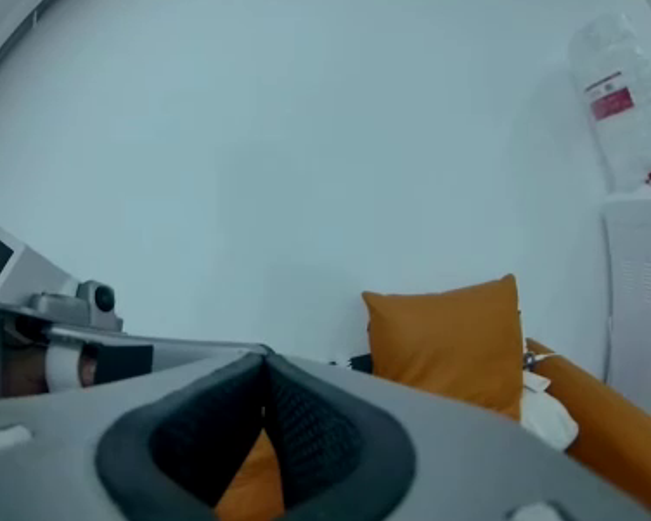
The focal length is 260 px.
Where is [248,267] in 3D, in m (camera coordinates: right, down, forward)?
(-0.231, 0.024, 0.764)

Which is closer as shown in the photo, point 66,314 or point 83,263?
point 66,314

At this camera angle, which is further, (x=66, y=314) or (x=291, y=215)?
(x=291, y=215)

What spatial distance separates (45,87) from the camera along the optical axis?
651mm

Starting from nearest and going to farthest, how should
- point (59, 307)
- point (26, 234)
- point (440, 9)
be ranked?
point (59, 307) < point (440, 9) < point (26, 234)

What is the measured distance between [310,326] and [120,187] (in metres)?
0.832

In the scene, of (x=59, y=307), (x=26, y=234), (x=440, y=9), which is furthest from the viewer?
(x=26, y=234)

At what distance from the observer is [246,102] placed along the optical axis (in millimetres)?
687

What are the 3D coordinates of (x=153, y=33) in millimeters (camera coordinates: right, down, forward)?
(-626, -883, 634)

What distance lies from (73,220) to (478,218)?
1478 mm

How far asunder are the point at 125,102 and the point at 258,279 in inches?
33.37

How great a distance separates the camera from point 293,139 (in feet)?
2.314

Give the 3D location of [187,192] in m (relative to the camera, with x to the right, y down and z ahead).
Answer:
(-0.435, -0.213, 0.731)

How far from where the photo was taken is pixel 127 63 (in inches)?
25.68

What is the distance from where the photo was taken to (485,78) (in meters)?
0.665

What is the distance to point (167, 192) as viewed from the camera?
0.732 metres

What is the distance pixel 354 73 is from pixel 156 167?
28.09 inches

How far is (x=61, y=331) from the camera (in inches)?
3.30

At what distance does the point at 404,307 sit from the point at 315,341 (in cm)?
28.4

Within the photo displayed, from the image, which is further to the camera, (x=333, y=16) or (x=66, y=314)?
(x=333, y=16)

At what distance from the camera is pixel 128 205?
0.740 m

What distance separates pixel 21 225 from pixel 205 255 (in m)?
1.167

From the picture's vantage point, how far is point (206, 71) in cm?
66.8
